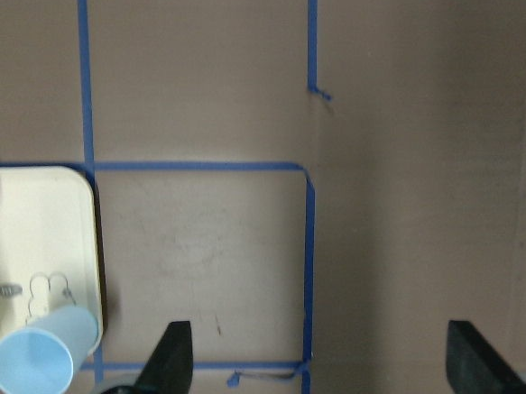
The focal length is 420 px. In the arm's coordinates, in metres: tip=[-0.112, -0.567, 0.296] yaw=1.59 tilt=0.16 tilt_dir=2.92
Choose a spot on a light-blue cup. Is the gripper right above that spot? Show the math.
Light-blue cup: at (42, 353)
Where the gripper would land: (295, 241)
Offset right in the picture ≈ -0.259 m
Offset up in the picture ≈ -0.103 m
Picture right, in the arm's axes = (cos(yaw), sin(yaw)) = (cos(1.59), sin(1.59)) = (-0.019, 1.000)
Picture up, in the arm's axes = (-sin(yaw), cos(yaw)) = (-1.000, -0.019)
Move = offset right × picture right + offset up × picture up = -0.259 × (-0.019, 1.000) + (-0.103) × (-1.000, -0.019) = (0.108, -0.257) m
New position = tip + move = (-0.112, -0.567) + (0.108, -0.257) = (-0.004, -0.824) m
Length of the move = √(0.108² + (-0.257)²) = 0.279 m
Lined up (within 0.02 m)? 0.279 ≥ 0.02, so no
